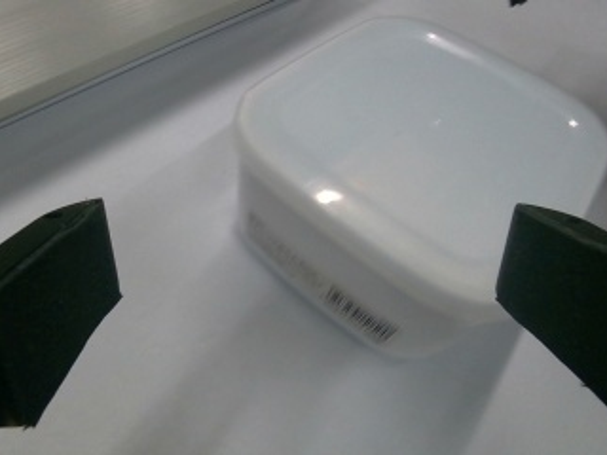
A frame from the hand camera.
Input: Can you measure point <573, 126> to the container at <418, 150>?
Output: ~6.7 cm
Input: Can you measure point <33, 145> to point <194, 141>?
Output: ~7.7 cm
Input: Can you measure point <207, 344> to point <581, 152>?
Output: ~15.7 cm
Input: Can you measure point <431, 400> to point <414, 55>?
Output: ~13.7 cm
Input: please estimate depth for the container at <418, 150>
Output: ~14.8 cm
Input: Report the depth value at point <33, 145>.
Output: ~19.2 cm
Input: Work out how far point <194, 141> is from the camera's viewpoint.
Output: ~21.4 cm
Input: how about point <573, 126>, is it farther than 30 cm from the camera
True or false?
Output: False
